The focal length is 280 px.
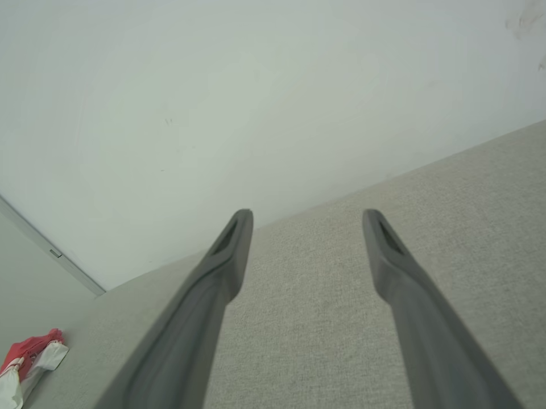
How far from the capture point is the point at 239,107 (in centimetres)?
60.8

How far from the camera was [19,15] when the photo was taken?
1.977 ft

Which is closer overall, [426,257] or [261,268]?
[426,257]

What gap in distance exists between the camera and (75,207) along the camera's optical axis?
85.5 cm

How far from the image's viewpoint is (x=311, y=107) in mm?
578

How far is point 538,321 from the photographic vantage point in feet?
0.540

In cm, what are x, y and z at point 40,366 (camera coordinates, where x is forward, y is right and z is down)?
(48.0, -38.2, 26.6)

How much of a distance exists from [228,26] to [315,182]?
14.43 inches

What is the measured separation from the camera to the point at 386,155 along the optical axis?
0.597 metres

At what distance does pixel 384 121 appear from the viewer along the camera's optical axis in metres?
0.563

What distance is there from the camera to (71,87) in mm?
665

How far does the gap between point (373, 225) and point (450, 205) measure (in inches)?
10.51

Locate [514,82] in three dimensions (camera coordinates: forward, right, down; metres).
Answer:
(0.474, 0.467, -0.239)

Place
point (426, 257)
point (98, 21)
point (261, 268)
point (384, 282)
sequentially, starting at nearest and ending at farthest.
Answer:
point (384, 282)
point (426, 257)
point (261, 268)
point (98, 21)

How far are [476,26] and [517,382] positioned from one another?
57.0 centimetres

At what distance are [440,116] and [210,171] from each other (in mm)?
535

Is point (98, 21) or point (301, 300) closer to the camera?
point (301, 300)

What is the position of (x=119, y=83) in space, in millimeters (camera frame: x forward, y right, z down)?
(637, -335, -265)

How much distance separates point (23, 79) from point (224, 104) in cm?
48.3

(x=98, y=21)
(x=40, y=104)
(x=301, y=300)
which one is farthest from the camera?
(x=40, y=104)

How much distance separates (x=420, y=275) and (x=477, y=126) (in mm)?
622

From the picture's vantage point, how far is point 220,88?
0.597 m

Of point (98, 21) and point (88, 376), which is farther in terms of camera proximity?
point (98, 21)
